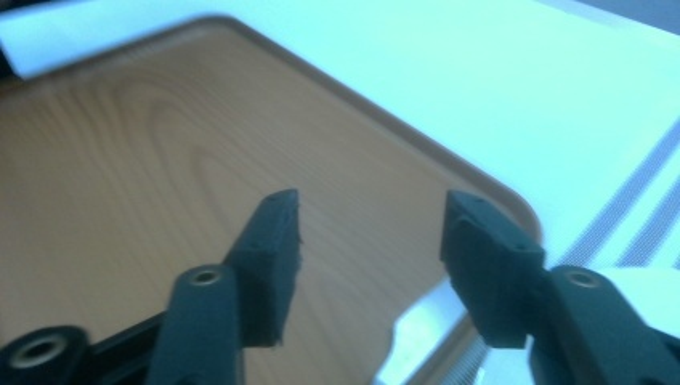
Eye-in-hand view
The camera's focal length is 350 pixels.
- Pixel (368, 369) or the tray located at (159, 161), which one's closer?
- The closer one is pixel (368, 369).
